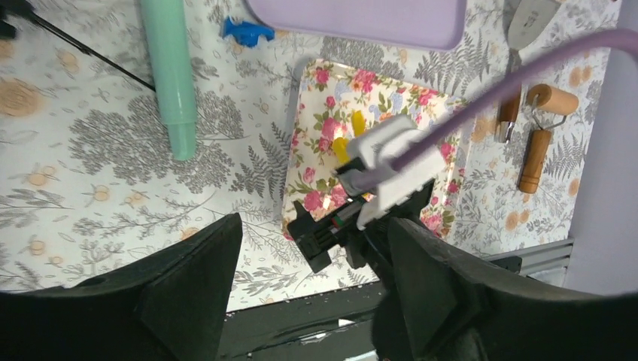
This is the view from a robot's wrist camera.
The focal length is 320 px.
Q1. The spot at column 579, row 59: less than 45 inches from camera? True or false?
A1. true

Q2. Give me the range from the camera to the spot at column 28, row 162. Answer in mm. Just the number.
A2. 271

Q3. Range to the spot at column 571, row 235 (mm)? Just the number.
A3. 747

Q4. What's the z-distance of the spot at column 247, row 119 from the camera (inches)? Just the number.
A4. 13.7

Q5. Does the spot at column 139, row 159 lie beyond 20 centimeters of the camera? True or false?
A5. true

